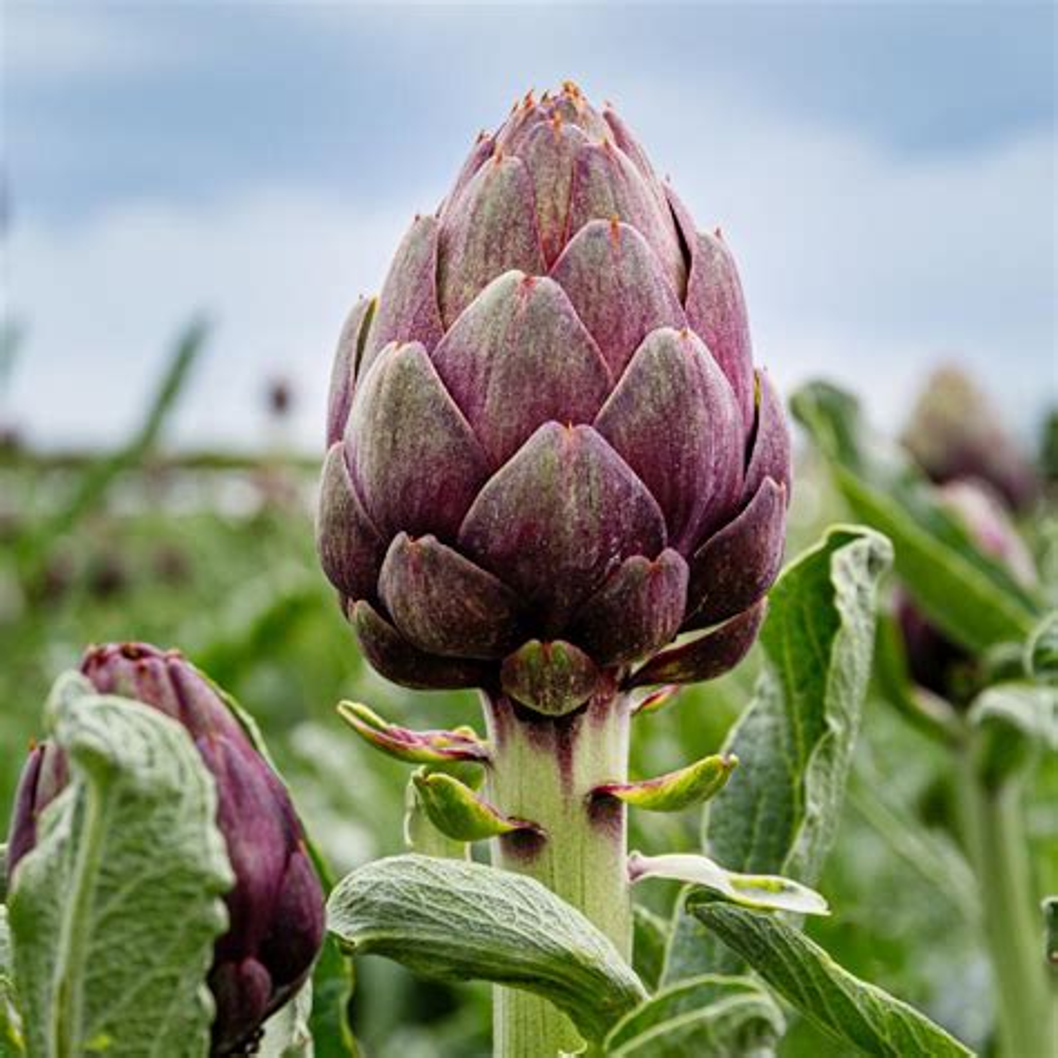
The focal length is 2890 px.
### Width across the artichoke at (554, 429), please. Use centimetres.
Maybe 8.1cm.

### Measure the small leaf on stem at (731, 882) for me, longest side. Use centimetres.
Estimated 3.7cm.

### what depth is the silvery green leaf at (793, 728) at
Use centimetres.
Its depth is about 60.5cm.

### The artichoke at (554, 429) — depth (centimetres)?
50.0cm, roughly.

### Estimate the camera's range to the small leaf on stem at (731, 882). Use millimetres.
Close to 523mm.

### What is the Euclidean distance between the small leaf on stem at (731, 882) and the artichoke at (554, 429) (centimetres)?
approx 9.0cm

